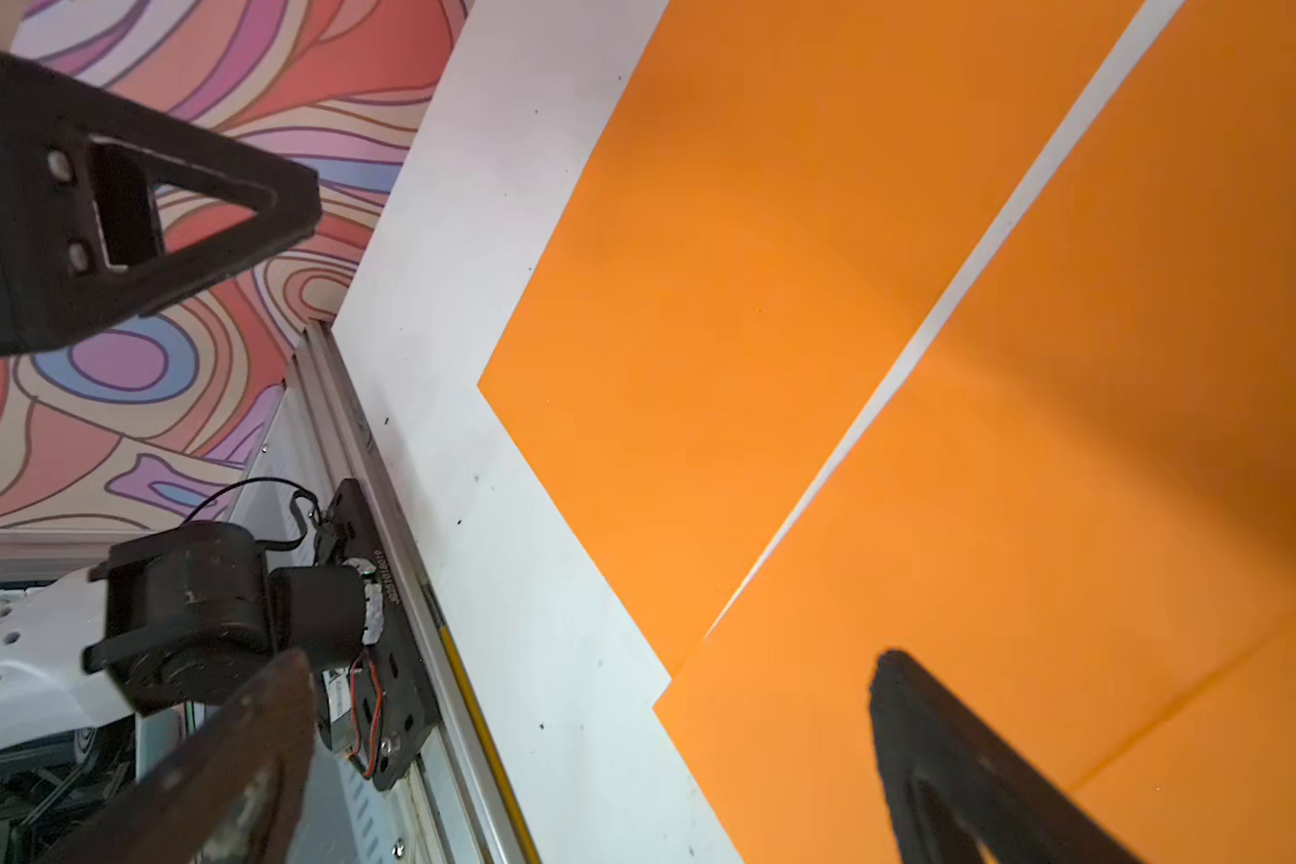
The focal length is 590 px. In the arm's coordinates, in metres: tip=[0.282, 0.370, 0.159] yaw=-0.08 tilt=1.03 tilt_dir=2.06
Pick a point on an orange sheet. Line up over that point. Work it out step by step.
Orange sheet: pixel (873, 55)
Spot straight below the gripper: (896, 630)
Gap right in the image ≈ 0.025 m, after correcting for the viewing angle (in raw pixels, the point is left of the landing spot)
Gap up in the image ≈ 0.203 m
Image right, in the arm's axes = (cos(yaw), sin(yaw)) = (cos(-0.08), sin(-0.08)) = (0.997, -0.080)
Image up, in the arm's axes = (-sin(yaw), cos(yaw)) = (0.080, 0.997)
Move = gap right · image right + gap up · image up = 0.025 · (0.997, -0.080) + 0.203 · (0.080, 0.997) = (0.041, 0.200) m
New position = tip + move = (0.282, 0.370) + (0.041, 0.200) = (0.323, 0.570) m
Length of the move = √(0.041² + 0.200²) = 0.204 m
Lined up to begin with (within 0.02 m)? 0.204 ≥ 0.02, so no
